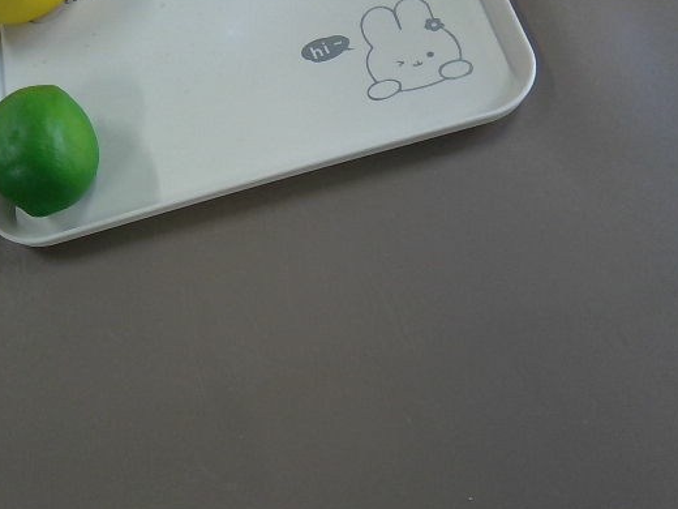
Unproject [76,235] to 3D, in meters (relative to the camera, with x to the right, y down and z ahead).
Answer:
(-0.138, -0.010, 0.315)

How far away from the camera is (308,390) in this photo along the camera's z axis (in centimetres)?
28.8

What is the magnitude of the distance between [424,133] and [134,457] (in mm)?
216

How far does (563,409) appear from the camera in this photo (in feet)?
0.910

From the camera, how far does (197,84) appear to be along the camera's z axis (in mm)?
354

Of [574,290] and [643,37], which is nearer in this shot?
[574,290]

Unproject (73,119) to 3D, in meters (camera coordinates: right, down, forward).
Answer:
(-0.136, -0.069, 0.310)

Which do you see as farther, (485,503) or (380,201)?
(380,201)

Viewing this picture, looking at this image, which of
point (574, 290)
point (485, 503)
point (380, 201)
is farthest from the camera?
point (380, 201)

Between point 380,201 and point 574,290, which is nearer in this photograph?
point 574,290

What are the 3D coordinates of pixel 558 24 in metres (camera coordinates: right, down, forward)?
(0.124, -0.130, 0.351)

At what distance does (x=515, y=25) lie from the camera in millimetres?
341

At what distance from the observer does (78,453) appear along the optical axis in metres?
0.285

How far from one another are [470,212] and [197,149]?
152 millimetres

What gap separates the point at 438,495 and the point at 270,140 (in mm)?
201

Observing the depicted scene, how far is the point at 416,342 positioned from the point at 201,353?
0.349ft

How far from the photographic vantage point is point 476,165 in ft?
1.063

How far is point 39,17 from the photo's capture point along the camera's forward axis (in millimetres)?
381

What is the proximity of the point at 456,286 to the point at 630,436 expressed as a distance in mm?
101

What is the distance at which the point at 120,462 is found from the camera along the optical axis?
283 millimetres

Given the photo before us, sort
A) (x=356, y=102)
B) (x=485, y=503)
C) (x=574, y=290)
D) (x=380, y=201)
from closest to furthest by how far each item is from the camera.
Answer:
(x=485, y=503) < (x=574, y=290) < (x=380, y=201) < (x=356, y=102)

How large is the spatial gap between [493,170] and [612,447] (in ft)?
0.476

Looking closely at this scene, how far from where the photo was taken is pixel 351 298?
0.303 metres
